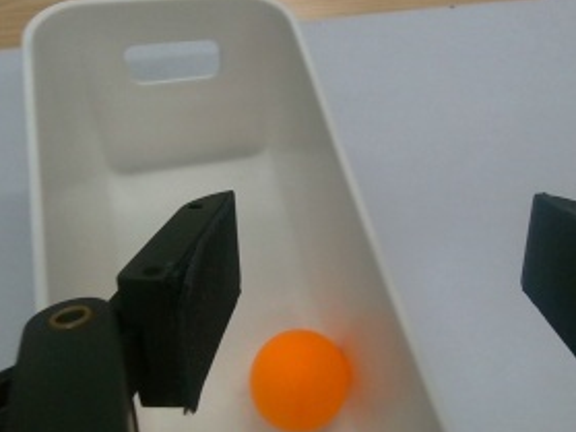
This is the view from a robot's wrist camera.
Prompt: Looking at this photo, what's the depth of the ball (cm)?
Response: 18.2 cm

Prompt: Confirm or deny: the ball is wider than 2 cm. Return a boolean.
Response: true

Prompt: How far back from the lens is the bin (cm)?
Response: 19.1 cm

